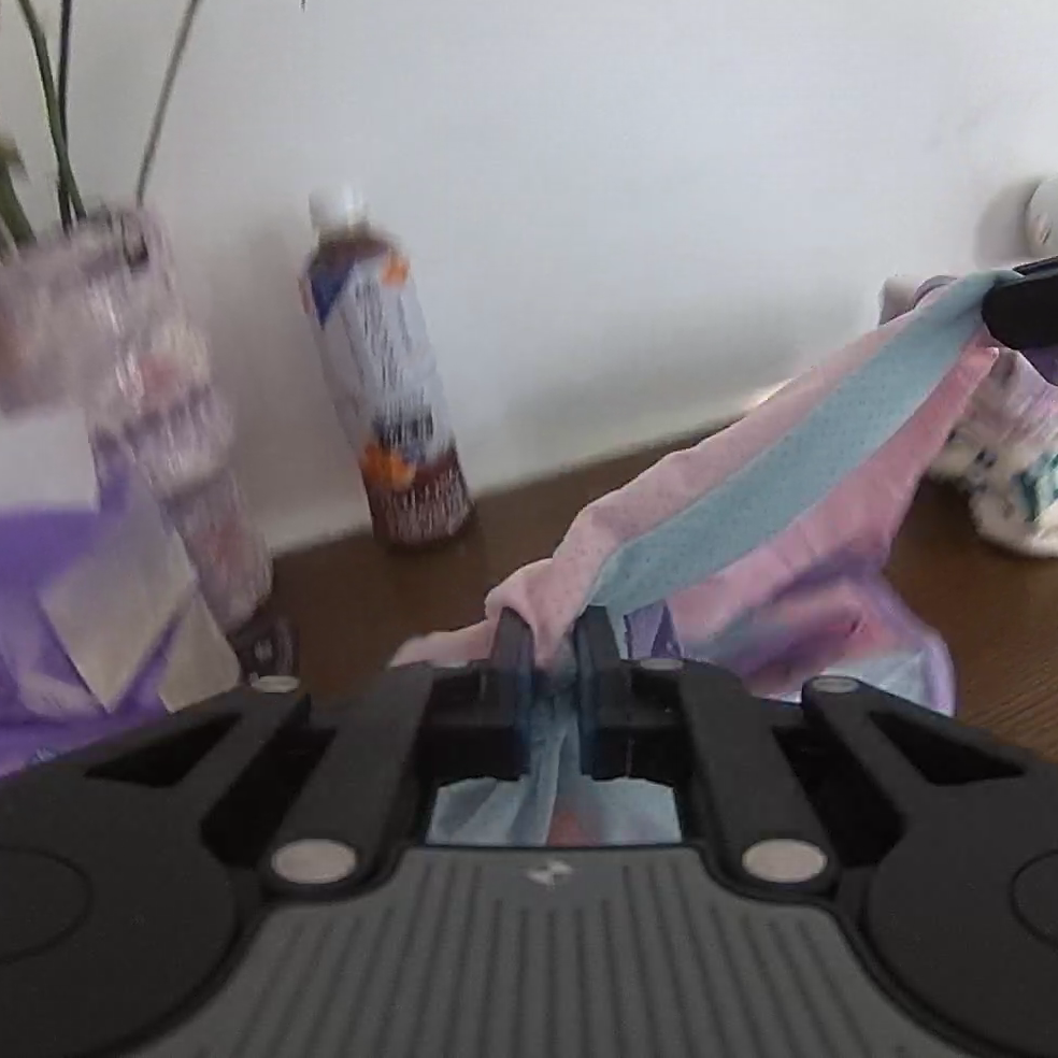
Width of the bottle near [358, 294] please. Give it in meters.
0.060m.

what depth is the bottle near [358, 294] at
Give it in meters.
0.406m.

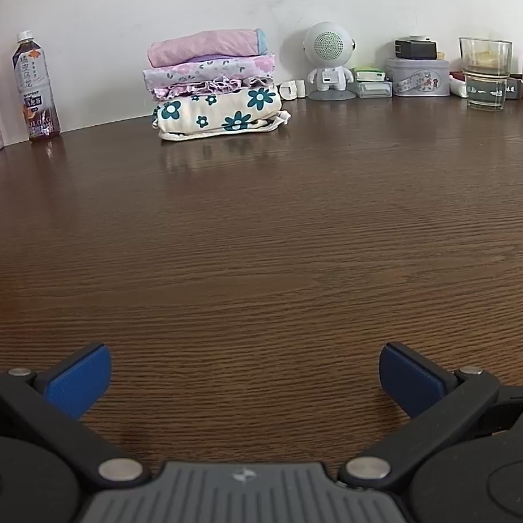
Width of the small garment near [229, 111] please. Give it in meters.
0.045m.

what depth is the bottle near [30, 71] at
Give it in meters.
0.648m.

